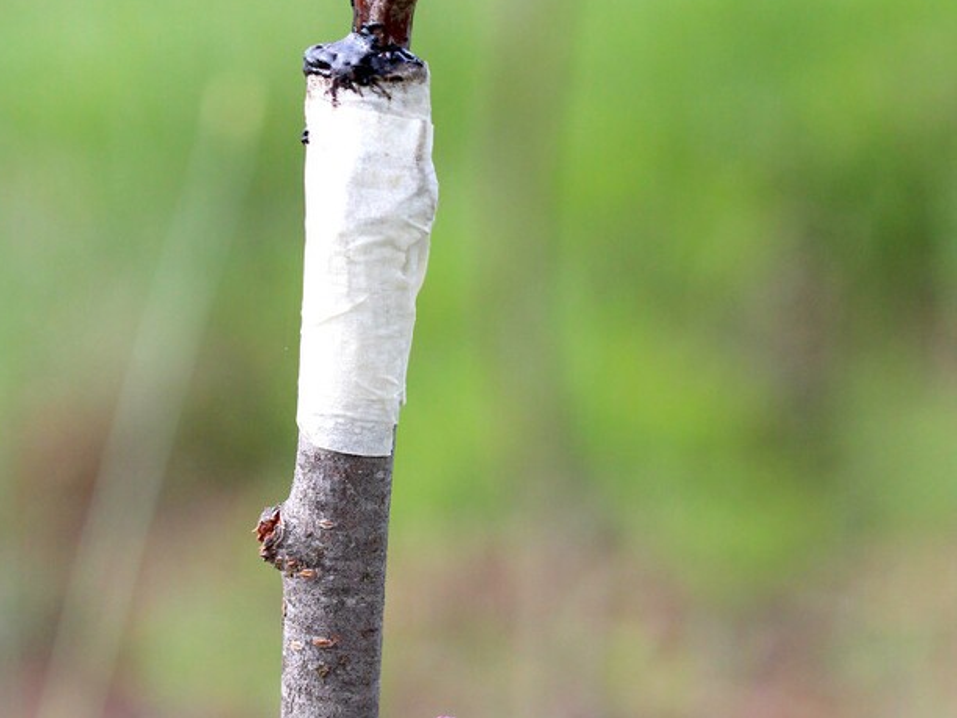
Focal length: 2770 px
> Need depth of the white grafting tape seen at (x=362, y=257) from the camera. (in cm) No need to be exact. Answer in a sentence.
Looking through the camera, the white grafting tape seen at (x=362, y=257) is about 46 centimeters away.
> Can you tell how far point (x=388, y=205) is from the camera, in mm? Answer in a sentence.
In camera coordinates, point (x=388, y=205) has a depth of 463 millimeters.
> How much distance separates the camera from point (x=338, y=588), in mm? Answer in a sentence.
The estimated depth of point (x=338, y=588) from the camera is 467 millimeters.
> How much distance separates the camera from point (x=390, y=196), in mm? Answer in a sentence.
Relative to the camera, point (x=390, y=196) sits at a depth of 462 millimeters.
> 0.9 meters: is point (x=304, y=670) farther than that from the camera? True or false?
False.
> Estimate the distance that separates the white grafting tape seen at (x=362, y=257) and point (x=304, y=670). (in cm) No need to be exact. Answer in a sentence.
A straight line from the white grafting tape seen at (x=362, y=257) to point (x=304, y=670) would be 7 centimeters long.
